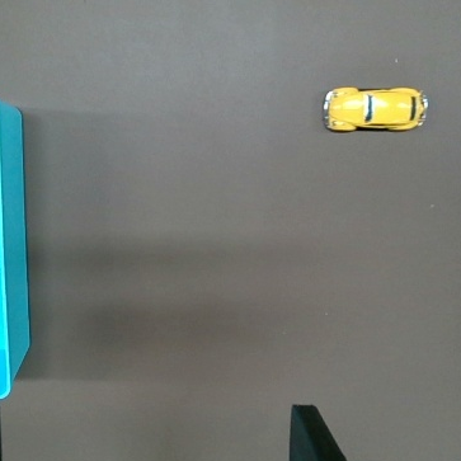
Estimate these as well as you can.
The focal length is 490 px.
**Exercise: find the lateral displacement from the fingertips to the bin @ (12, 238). Say it as you would aloud.**
left by seventeen centimetres

**From where this photo was taken, how far away is the bin? Say it as you would aloud.**
fifty-two centimetres

**Find the gripper-frame vertical offset from the pointing axis to the bin. Say it as you would aloud.**
up by two centimetres

